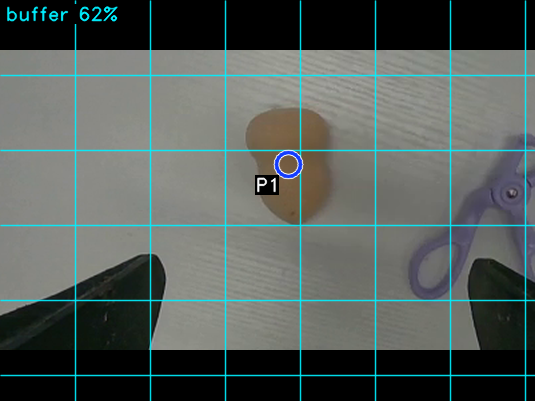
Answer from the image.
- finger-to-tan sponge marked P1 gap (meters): 0.098
